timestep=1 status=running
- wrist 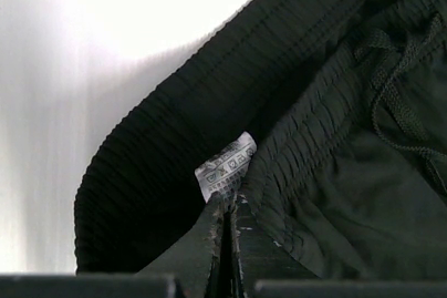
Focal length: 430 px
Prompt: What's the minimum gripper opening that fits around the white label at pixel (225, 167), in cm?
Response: 1.4 centimetres

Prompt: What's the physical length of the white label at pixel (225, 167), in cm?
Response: 3.0 centimetres

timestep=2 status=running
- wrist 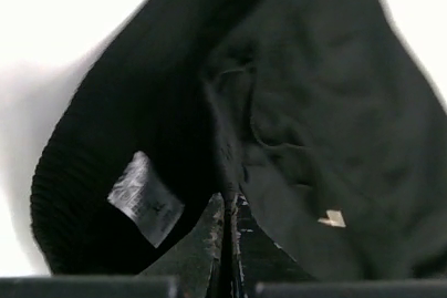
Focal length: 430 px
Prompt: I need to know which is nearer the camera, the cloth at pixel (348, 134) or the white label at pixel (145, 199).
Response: the white label

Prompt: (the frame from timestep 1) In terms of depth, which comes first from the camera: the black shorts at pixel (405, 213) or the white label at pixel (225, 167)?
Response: the white label

